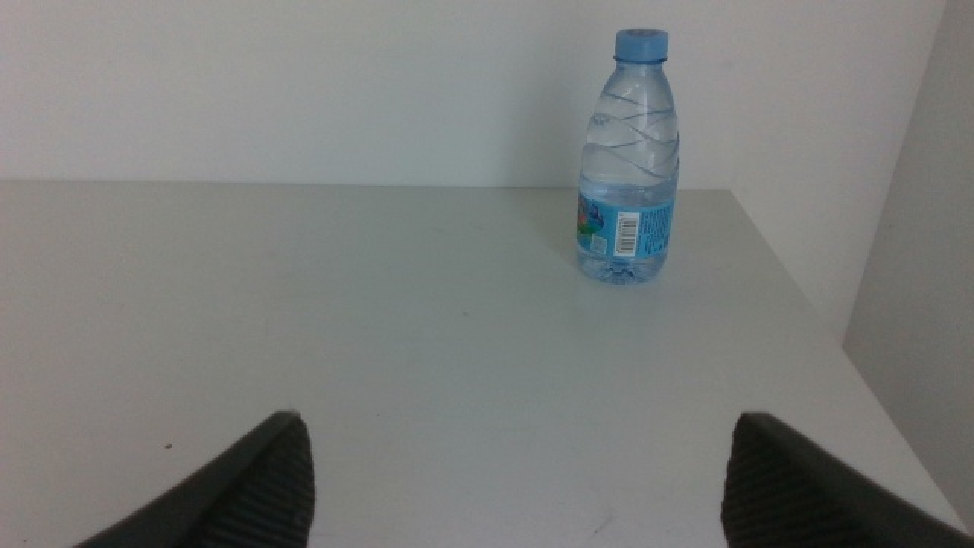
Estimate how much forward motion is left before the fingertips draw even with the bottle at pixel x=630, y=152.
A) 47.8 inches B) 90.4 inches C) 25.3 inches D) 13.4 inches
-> D
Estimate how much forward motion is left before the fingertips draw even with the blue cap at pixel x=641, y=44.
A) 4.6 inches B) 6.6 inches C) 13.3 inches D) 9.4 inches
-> C
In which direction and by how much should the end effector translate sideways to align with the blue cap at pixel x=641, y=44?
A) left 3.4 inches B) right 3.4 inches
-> B
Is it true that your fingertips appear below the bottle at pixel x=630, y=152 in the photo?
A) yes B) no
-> A
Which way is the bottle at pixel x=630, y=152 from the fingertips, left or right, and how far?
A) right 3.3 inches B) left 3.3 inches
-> A
